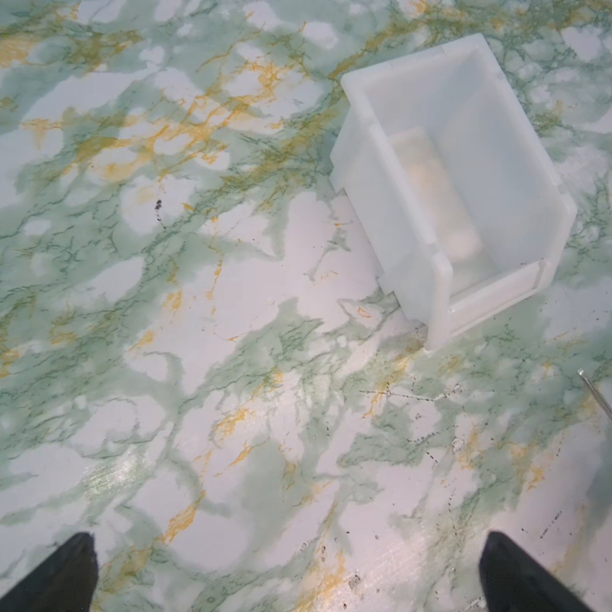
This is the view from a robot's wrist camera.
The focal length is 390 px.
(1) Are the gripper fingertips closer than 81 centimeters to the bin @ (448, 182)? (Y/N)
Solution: Y.
